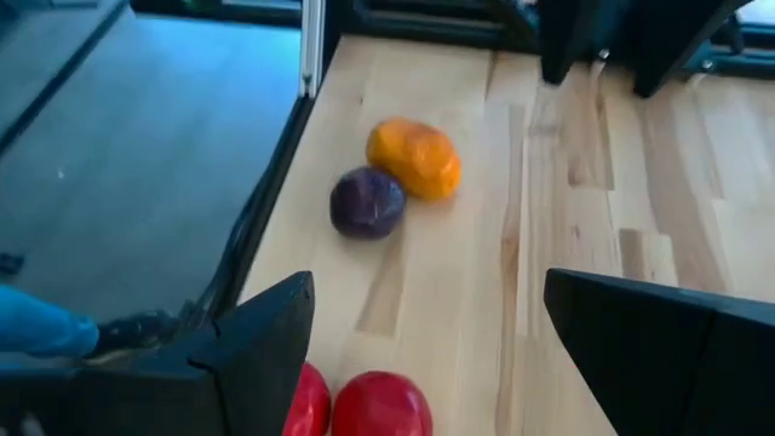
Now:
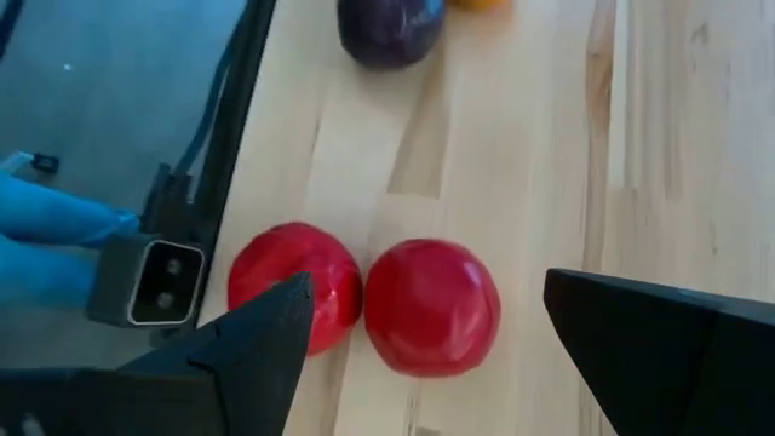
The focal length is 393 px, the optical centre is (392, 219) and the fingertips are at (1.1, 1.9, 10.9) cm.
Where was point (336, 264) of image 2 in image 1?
[313, 387]
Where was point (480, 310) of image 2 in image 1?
[416, 429]
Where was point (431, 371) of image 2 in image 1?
out of view
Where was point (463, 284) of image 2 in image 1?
[406, 408]
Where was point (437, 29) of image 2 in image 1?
[398, 218]
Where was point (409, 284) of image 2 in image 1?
[367, 406]
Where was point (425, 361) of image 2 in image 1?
out of view
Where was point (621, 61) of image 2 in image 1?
[525, 245]
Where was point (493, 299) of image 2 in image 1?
[427, 422]
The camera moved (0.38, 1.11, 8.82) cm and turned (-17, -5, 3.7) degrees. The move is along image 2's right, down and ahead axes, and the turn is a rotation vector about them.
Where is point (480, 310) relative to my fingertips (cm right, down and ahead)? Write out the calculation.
In image 1: (416, 429)
Lens distortion: small
With the camera's turn undone = (416, 429) rotated by (17, 5, -3.7) degrees = (455, 295)
Shift in x = 455 - 480 = -25 px
Pixels from centre = 455 - 392 = 63 px
Depth = (focal length * move right - pixels from centre * move ahead) / shift = (393 * 0.38 - 63 * 8.82) / (-25) = (149.34 - 555.66) / (-25) = -406.32 / (-25) = 16.3 cm
Right of the camera = (x - centre x) * depth / focal length = (480 - 392) * 16.3 / 393 = 3.6 cm
Down from the camera = (y - centre y) * depth / focal length = (310 - 219) * 16.3 / 393 = 3.8 cm
From the fingertips = (right, down, depth) - fingertips = (3.6, 3.8, 16.3) - (1.1, 1.9, 10.9) = (2.5, 1.9, 5.4) cm
Would the fingertips close on that exact spot? no
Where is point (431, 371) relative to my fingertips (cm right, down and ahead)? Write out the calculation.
In image 1: out of view, so can't triangulate
Depth by eye ≈ 17.1 cm
Right of the camera = (x - centre x) * depth / focal length = (431 - 392) * 17.1 / 393 = 1.7 cm
Down from the camera = (y - centre y) * depth / focal length = (371 - 219) * 17.1 / 393 = 6.6 cm
From the fingertips = (right, down, depth) - fingertips = (1.7, 6.6, 17.1) - (1.1, 1.9, 10.9) = (0.6, 4.7, 6.2) cm
Would the fingertips close on that exact spot? no
